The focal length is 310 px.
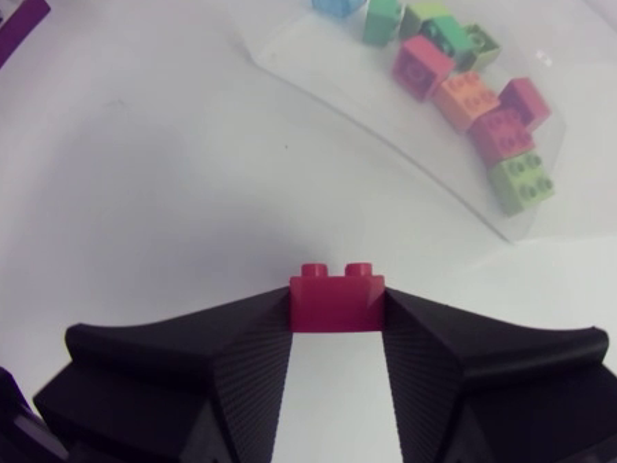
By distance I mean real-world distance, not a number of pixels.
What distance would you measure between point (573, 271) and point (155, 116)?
314 mm

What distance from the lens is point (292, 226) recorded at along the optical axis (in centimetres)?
17.2

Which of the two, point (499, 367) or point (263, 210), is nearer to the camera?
point (499, 367)

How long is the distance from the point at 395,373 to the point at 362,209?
0.105 m

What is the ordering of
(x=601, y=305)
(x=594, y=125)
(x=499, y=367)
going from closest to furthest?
(x=499, y=367) < (x=594, y=125) < (x=601, y=305)

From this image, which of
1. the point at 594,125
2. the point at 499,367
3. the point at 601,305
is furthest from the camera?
the point at 601,305

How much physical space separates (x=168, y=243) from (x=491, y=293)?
19.3 centimetres

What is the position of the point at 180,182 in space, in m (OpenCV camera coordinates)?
(-0.080, -0.029, 0.181)

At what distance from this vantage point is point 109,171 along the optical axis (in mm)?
186

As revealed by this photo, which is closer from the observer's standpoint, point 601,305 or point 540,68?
point 540,68

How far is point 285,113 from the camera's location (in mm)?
188

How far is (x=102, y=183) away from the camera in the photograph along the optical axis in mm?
184

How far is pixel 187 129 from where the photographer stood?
189 mm

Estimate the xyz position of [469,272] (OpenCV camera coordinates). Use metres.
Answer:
(0.092, 0.025, 0.162)

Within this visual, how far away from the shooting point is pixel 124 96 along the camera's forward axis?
19.9cm

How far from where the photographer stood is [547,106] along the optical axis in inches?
2.73

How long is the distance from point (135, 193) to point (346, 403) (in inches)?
7.05

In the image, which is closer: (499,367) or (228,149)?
(499,367)

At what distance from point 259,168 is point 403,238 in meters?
0.093

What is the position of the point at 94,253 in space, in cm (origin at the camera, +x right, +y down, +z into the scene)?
(-14.5, 1.7, 17.4)

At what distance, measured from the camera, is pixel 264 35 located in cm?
19.2

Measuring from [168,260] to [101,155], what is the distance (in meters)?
0.102

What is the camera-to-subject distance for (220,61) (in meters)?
0.201
